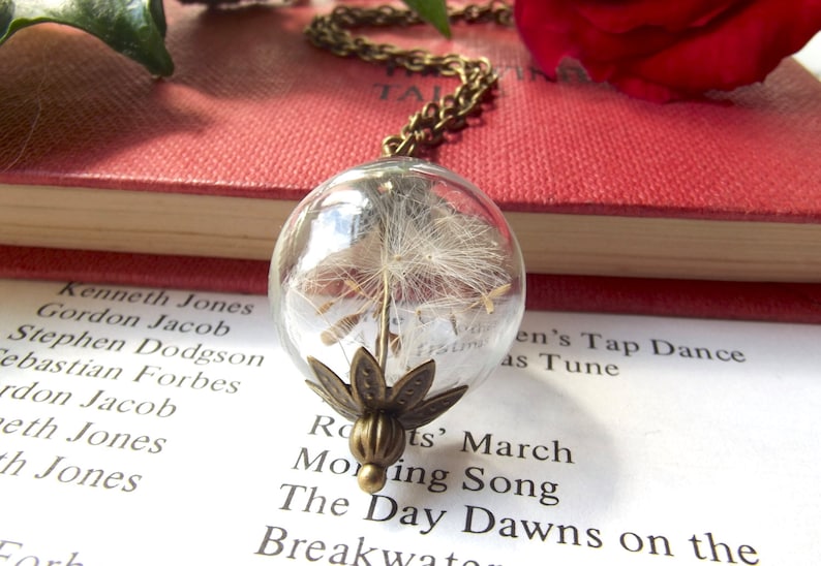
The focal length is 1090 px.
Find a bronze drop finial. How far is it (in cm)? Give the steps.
Location: (379, 410)
Opposite edges: (309, 363), (413, 429)
Apparent span = √((413 - 309)² + (429 - 363)²) = 123 px
Actual span ≈ 1.2 cm
Distance = focal length × actual span / apparent span = 1090 × 1.2 / 123 = 10.6 cm
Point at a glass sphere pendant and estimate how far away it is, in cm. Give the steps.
Location: (396, 300)
Opposite edges: (371, 492), (412, 160)
Apparent span = √((412 - 371)² + (492 - 160)²) = 335 px
Actual span ≈ 3.3 cm
Distance = focal length × actual span / apparent span = 1090 × 3.3 / 335 = 10.7 cm
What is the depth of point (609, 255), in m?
0.133
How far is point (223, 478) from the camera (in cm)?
10.6
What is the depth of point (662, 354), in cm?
12.6
